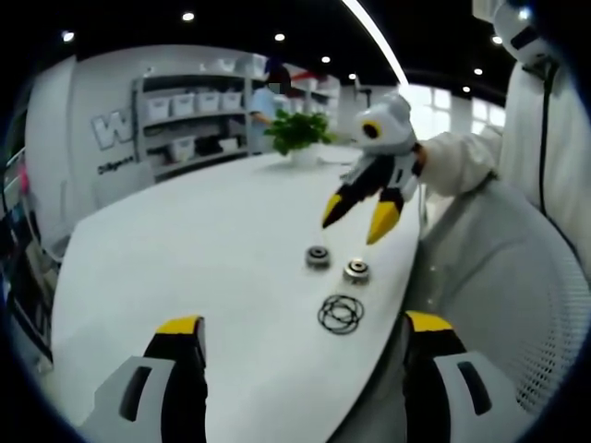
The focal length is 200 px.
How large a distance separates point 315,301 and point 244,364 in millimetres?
123

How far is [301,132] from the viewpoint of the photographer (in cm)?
84.6

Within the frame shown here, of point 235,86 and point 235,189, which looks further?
point 235,86

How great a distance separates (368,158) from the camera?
0.264 m

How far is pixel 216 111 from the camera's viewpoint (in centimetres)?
186.8

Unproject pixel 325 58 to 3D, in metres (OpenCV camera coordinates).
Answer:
(0.527, -3.489, 2.943)

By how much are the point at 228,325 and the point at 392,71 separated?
5663 millimetres

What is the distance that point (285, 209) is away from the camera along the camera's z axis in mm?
514

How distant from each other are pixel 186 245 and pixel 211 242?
57 millimetres

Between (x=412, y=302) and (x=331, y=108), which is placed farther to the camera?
(x=331, y=108)

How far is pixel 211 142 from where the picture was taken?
2.356 meters

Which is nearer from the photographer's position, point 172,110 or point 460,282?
point 460,282

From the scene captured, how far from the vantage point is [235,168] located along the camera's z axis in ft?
3.388

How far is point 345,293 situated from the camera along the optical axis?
25.8 centimetres

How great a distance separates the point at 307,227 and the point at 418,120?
506.7 cm

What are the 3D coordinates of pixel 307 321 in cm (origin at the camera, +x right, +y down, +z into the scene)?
(0.8, 11.5, 21.9)

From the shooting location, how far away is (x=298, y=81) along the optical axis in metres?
3.010
